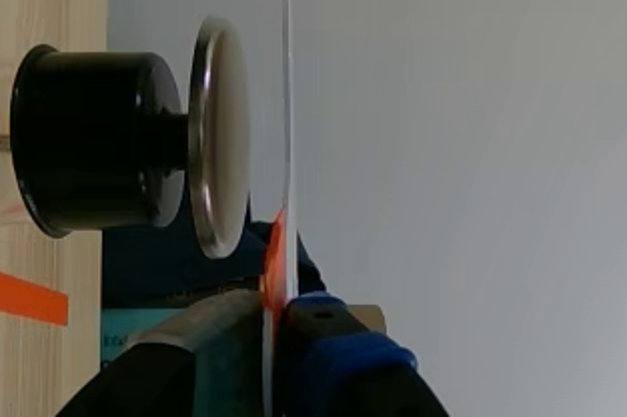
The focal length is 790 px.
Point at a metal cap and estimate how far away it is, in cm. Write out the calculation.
Pixel: (221, 97)
Opposite edges: (218, 21), (218, 257)
Size in pixels = 257 - 21 = 236 px
Physical size ≈ 4.7 cm
Distance from the camera = focal length × physical size / size in pixels = 790 × 4.7 / 236 = 15.7 cm
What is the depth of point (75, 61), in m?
0.15
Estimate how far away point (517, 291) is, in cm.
128.4
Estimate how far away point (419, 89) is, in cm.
109.4
